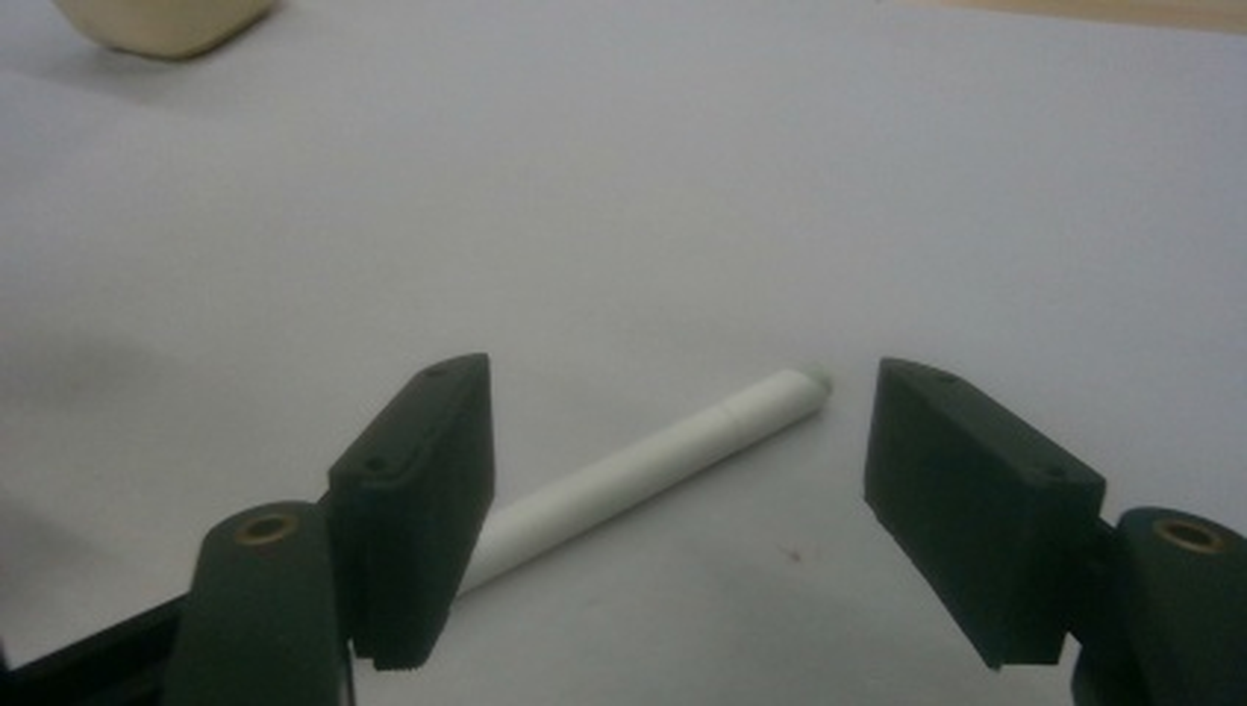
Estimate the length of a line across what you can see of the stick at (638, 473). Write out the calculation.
Real size ≈ 1.4 cm
Opposite edges: (626, 448), (651, 498)
Size in pixels = sqrt((651 - 626)^2 + (498 - 448)^2) = 56 px
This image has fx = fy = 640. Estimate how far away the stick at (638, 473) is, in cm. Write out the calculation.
Depth = focal length * real size / size in pixels = 640 * 1.4 / 56 = 16.0 cm
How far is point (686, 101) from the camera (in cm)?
26.1
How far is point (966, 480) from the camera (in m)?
0.076
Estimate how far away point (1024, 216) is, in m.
0.206
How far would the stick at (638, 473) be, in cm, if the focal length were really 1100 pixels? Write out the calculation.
Depth = focal length * real size / size in pixels = 1100 * 1.4 / 56 = 27.5 cm
